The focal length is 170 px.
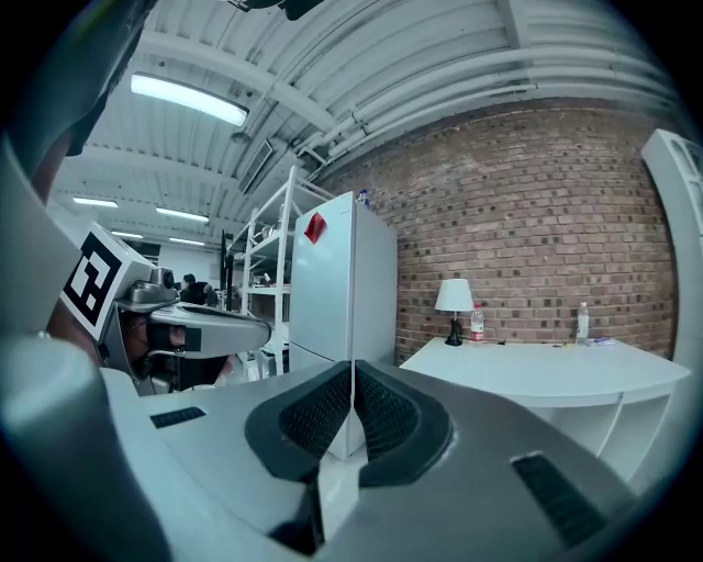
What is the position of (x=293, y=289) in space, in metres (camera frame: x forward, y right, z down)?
(1.020, -0.370, 0.062)

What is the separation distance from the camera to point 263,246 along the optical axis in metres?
1.366

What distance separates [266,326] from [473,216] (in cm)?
123.1

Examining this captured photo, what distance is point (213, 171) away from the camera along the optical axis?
1.925 m

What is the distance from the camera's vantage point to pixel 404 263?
1.198 m

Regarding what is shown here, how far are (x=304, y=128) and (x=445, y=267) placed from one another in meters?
2.108

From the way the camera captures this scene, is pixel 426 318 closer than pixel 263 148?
Yes

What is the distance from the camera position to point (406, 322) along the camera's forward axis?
1149 millimetres

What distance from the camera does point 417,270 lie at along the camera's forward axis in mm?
1129

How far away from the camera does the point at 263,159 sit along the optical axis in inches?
63.74

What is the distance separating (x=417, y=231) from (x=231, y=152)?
263.6cm

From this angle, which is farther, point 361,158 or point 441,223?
point 361,158

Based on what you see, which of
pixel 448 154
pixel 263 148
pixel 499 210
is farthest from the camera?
pixel 263 148

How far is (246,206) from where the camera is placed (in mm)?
3110

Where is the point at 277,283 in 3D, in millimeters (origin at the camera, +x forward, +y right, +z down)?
(1062, -504, 28)

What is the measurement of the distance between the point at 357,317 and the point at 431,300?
22.49 inches

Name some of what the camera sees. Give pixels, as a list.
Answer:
- desk (538, 362)

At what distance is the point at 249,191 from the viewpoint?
225.9cm
